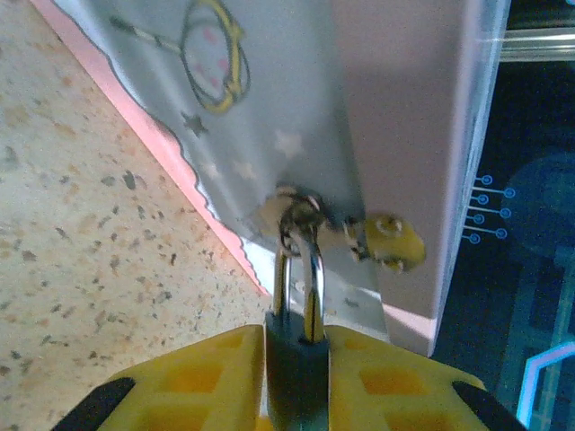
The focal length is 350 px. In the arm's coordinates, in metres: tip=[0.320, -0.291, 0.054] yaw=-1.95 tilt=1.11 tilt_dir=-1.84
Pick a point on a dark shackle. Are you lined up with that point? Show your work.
Dark shackle: at (296, 364)
Going straight down, the gripper lands at: (173, 299)
Gap right in the image ≈ -0.014 m (measured in the arm's xy plane; from this camera angle, the point appears right of the landing spot)
Gap up in the image ≈ 0.008 m (measured in the arm's xy plane; from this camera angle, the point appears below the landing spot)
Image right, in the arm's axes = (cos(yaw), sin(yaw)) = (cos(-1.95), sin(-1.95)) = (-0.370, -0.929)
Image up, in the arm's axes = (-sin(yaw), cos(yaw)) = (0.929, -0.370)
Move = gap right × image right + gap up × image up = -0.014 × (-0.370, -0.929) + 0.008 × (0.929, -0.370) = (0.013, 0.010) m
Goal = tip + move = (0.320, -0.291) + (0.013, 0.010) = (0.333, -0.281) m
Distance to move = √(0.013² + 0.010²) = 0.016 m
Lined up (within 0.02 m)? 0.016 < 0.02, so yes
